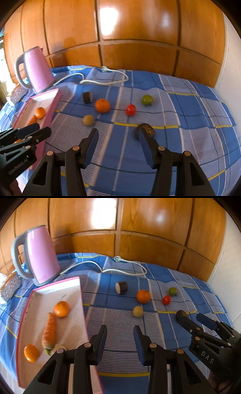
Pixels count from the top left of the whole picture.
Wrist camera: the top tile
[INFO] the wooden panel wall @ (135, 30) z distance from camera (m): 0.305
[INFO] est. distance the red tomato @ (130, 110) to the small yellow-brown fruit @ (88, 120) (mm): 102
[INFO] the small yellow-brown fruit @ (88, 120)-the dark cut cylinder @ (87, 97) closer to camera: small yellow-brown fruit
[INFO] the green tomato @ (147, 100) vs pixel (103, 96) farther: pixel (103, 96)
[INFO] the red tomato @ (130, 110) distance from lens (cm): 22.1
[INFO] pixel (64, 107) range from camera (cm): 26.2
